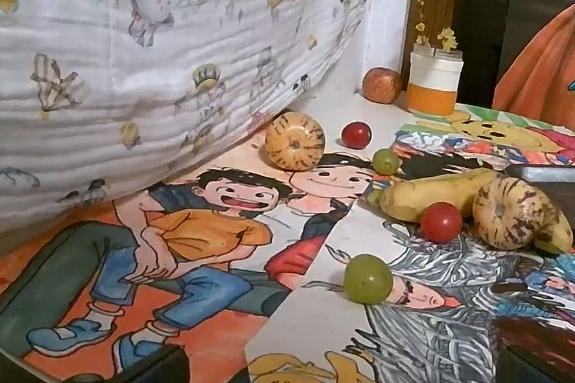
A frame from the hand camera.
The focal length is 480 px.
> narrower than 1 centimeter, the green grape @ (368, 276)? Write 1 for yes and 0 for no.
0
